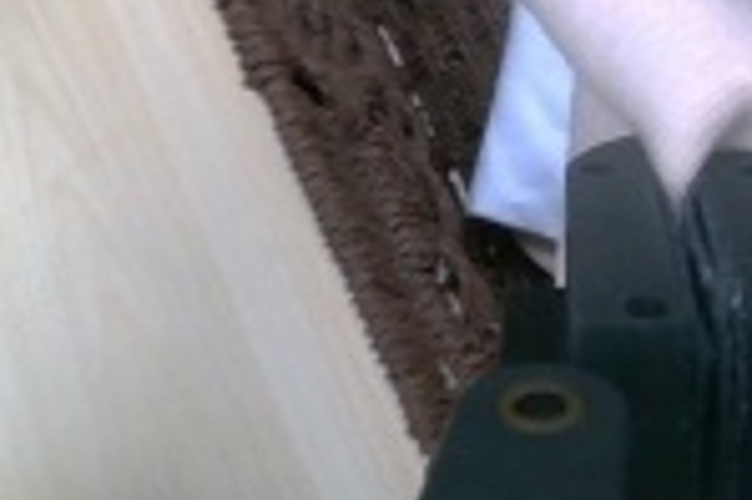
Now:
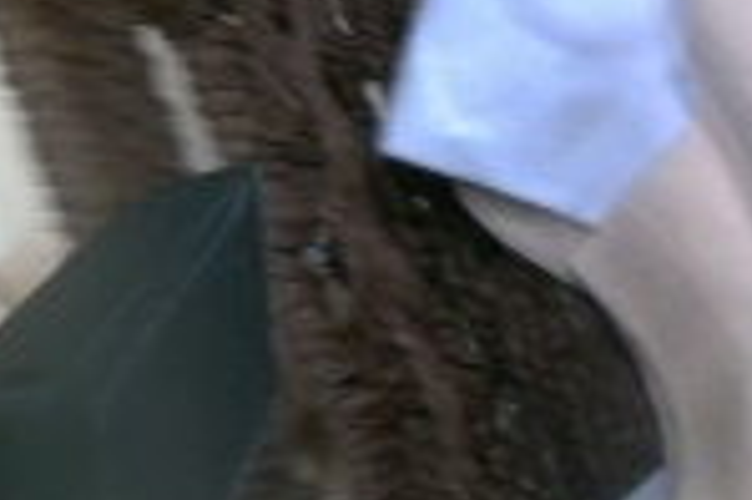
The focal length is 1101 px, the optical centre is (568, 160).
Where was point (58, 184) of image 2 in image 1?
[325, 220]
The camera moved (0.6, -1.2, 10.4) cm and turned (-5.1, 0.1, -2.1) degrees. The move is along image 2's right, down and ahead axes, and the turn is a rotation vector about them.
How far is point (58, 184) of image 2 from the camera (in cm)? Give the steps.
Same point in image 1: (325, 220)
Lens distortion: small
Corrected for the turn = (325, 220) rotated by (5.1, -0.1, 2.1) degrees = (323, 113)
Parallax in x = 323 - 58 = 265 px
Pixels from centre = 323 - 568 = -245 px
Depth = (focal length * move right - pixels from centre * move ahead) / parallax = (1101 * 0.6 - (-245) * 10.4) / 265 = (660.6 - (-2548)) / 265 = 3208.6 / 265 = 12.1 cm
